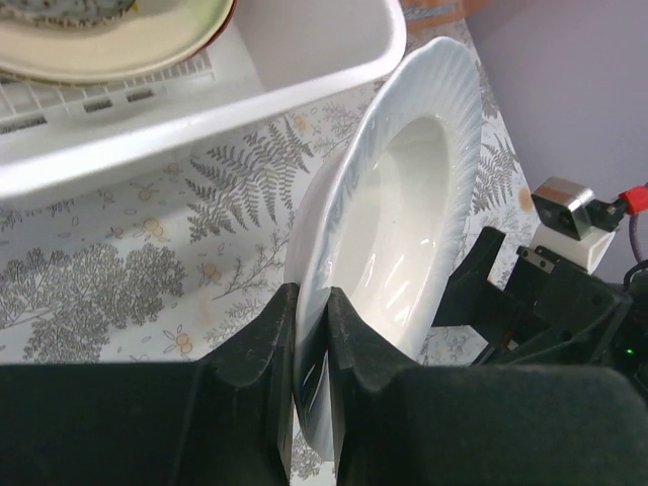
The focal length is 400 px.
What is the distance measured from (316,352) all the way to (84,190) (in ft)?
0.808

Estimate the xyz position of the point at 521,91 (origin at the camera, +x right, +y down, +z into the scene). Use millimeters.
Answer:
(323, -244, 617)

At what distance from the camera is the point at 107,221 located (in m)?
0.299

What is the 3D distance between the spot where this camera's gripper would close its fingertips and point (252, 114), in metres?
0.092

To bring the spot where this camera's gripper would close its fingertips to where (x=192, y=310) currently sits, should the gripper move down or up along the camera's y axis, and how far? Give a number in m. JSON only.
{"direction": "down", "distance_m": 0.034}

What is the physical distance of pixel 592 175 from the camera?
1.965ft

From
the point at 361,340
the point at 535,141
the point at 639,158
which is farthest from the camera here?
the point at 535,141

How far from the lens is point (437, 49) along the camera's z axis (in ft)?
0.441

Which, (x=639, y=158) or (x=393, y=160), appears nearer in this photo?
(x=393, y=160)

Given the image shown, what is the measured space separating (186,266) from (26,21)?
18.7 cm

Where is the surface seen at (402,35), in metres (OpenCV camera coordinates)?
(0.055, -0.134, 0.250)

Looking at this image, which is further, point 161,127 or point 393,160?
point 393,160

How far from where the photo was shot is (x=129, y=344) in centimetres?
29.8

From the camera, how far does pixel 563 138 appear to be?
605 mm

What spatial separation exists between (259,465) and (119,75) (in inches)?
9.45

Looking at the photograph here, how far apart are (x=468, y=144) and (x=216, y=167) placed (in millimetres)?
223

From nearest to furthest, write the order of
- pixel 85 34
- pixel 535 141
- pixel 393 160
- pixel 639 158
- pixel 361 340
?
1. pixel 361 340
2. pixel 393 160
3. pixel 85 34
4. pixel 639 158
5. pixel 535 141

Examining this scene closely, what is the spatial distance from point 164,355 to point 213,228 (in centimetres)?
11.1

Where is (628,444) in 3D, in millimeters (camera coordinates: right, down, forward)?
(24, 15, 30)

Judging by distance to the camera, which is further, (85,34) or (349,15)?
(349,15)

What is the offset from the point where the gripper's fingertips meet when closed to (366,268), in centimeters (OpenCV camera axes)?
(2.8, -0.6, 6.6)

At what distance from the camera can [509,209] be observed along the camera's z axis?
59.7cm

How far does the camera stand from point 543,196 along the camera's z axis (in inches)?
12.42

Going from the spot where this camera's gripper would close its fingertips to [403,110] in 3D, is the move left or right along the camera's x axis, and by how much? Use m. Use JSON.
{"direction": "right", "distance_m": 0.031}

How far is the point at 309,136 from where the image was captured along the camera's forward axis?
41.0 centimetres

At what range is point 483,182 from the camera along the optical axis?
568 millimetres

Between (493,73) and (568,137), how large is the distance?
6.06 inches
